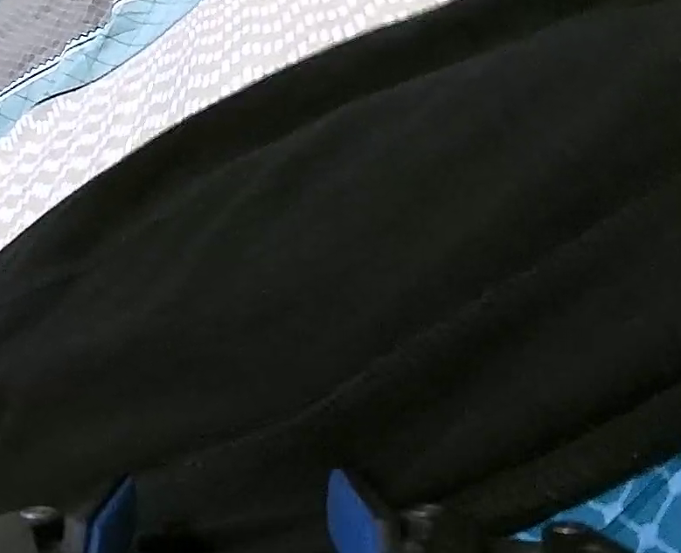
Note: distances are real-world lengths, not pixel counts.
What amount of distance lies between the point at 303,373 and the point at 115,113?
35.0 centimetres

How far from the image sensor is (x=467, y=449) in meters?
0.136

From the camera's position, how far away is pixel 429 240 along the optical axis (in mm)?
163

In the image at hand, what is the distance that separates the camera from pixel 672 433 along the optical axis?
0.118 m

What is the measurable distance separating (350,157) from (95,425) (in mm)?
112

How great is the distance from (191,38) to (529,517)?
41.5cm

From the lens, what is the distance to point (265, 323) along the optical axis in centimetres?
17.5

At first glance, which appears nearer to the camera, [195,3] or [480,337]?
[480,337]

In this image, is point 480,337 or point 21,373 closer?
point 480,337

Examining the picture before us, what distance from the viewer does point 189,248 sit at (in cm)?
20.4

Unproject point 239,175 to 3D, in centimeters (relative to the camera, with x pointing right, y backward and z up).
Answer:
(-3.2, -21.0, 3.3)

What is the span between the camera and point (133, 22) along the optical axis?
1.786 feet

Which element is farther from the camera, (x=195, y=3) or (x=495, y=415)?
(x=195, y=3)

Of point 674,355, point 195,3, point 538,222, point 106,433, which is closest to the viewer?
point 674,355

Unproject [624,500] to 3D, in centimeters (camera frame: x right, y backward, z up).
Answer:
(5.9, -11.7, -4.3)

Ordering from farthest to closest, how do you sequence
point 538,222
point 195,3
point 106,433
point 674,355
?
point 195,3, point 106,433, point 538,222, point 674,355

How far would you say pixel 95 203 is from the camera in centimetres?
24.7

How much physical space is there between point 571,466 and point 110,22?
57.3 cm

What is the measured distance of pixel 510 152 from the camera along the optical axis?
0.536 feet

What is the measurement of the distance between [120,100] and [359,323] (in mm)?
370

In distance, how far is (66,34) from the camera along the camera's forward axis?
58.9 cm

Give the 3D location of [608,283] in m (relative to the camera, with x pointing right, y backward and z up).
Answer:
(0.060, -0.136, -0.001)

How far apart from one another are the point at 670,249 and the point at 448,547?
0.086 meters
